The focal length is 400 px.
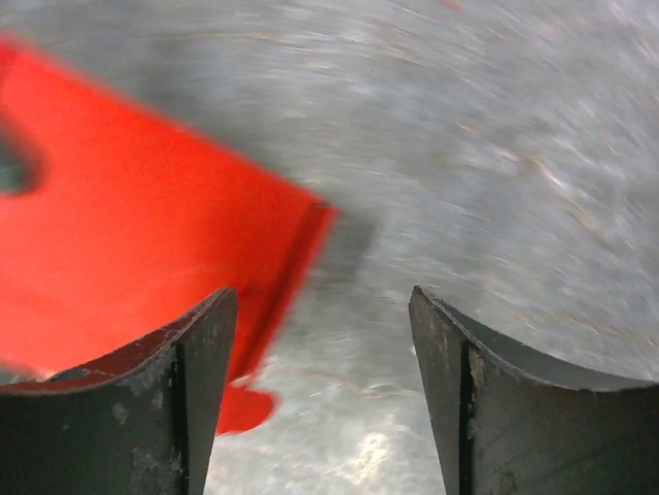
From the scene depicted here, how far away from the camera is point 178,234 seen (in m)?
0.152

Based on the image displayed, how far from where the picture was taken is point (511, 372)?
0.074 m

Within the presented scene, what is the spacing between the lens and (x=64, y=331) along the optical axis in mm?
147

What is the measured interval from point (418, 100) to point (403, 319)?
108 millimetres

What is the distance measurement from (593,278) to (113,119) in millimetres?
210

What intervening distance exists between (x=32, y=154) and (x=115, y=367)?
10.0 centimetres

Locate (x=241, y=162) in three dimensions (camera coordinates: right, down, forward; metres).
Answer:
(-0.033, -0.033, 0.155)

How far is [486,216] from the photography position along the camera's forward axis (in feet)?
0.626

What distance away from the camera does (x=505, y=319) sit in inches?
7.45

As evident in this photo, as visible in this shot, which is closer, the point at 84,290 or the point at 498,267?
the point at 84,290

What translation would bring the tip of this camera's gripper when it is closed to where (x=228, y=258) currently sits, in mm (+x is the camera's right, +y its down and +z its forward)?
(-37, -14, 8)

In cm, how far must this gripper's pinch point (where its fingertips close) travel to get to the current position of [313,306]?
6.3

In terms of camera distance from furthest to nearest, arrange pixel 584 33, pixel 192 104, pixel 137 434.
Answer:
pixel 192 104, pixel 584 33, pixel 137 434

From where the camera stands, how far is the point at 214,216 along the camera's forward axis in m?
0.154

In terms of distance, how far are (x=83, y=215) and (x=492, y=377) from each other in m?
0.142

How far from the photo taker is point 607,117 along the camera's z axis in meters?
0.179

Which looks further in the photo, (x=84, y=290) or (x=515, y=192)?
(x=515, y=192)

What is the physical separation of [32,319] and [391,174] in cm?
16.2

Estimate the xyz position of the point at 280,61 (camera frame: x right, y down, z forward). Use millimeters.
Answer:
(-25, -99, 213)

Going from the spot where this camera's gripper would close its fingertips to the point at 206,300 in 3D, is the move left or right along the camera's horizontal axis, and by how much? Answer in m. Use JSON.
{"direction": "left", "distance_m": 0.037}

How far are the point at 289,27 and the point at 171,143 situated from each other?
10.7 cm

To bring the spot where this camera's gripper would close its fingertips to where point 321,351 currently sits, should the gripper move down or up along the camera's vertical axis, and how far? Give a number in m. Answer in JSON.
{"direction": "down", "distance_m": 0.035}

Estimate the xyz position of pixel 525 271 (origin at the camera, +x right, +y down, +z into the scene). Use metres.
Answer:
(0.092, 0.011, 0.187)

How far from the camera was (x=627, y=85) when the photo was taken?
17.7 cm

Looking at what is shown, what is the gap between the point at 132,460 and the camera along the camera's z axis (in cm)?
6.9

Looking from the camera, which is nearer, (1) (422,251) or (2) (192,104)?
(1) (422,251)

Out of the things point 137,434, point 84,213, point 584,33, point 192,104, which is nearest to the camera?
point 137,434
